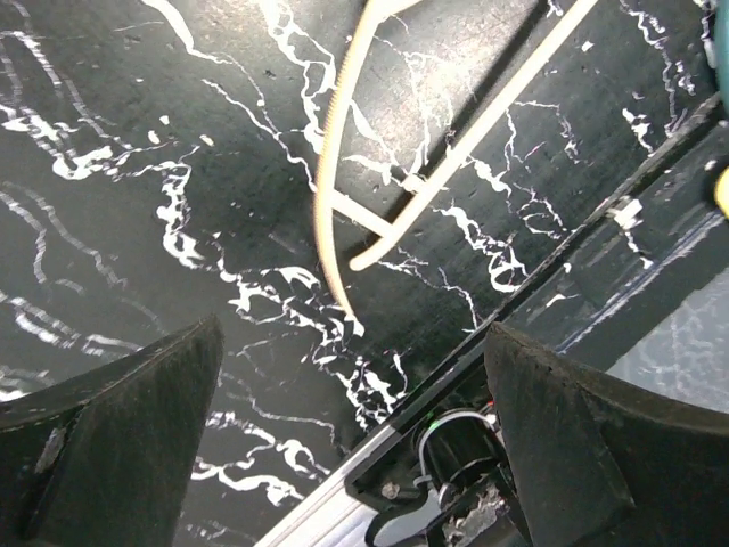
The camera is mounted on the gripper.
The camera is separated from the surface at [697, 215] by 34.6 cm.
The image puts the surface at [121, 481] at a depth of 8.8 cm.
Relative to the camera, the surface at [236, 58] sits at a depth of 24.1 cm.
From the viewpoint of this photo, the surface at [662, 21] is 28.0 cm away.
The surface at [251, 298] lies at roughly 29.7 cm from the camera.
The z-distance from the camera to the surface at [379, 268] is 30.8 cm.
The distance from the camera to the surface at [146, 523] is 9.8 cm.
